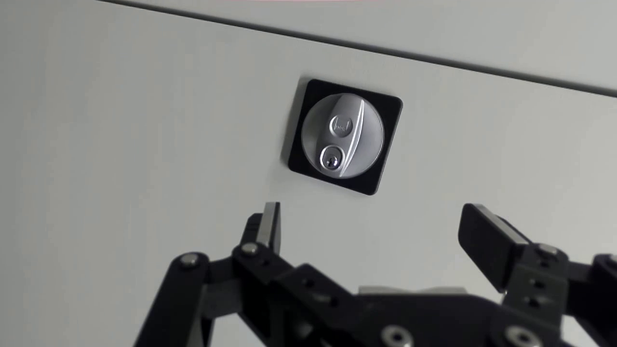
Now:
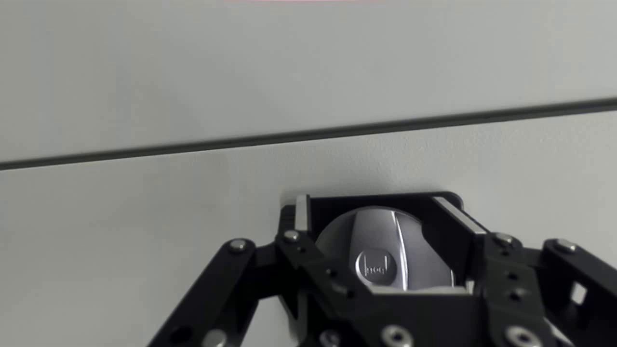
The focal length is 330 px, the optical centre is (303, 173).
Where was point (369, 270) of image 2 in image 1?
[337, 127]
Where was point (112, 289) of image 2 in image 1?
[177, 105]
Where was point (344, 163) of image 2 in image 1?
[346, 65]
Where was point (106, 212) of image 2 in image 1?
[186, 54]
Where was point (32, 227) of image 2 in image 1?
[132, 51]
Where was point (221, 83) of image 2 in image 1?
out of view
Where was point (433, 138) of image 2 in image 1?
[402, 64]
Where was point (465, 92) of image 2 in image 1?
[431, 42]
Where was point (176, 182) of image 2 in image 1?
[238, 48]
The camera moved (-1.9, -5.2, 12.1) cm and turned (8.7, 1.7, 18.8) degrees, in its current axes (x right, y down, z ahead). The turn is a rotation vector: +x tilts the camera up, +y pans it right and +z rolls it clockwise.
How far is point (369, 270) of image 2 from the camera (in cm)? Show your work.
Same point in image 1: (337, 127)
Lens distortion: small
With the camera's turn undone = (337, 127) rotated by (-8.7, -1.7, -18.8) degrees = (319, 170)
Disparity in y = 170 − 270 = -100 px
Pixels from centre = 170 − 173 = -3 px
Depth = (focal length × move down − pixels from centre × move ahead) ÷ disparity = (330 × (-5.2) − (-3) × 12.1) ÷ (-100) = (-1716 − (-36.3)) ÷ (-100) = -1679.7 ÷ (-100) = 16.8 cm
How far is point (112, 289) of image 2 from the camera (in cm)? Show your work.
Same point in image 1: (177, 105)
Lens distortion: small
With the camera's turn undone = (177, 105) rotated by (-8.7, -1.7, -18.8) degrees = (160, 200)
Disparity in y = 200 − 289 = -89 px
Pixels from centre = 200 − 173 = 27 px
Depth = (focal length × move down − pixels from centre × move ahead) ÷ disparity = (330 × (-5.2) − 27 × 12.1) ÷ (-89) = (-1716 − 326.7) ÷ (-89) = -2042.7 ÷ (-89) = 23.0 cm
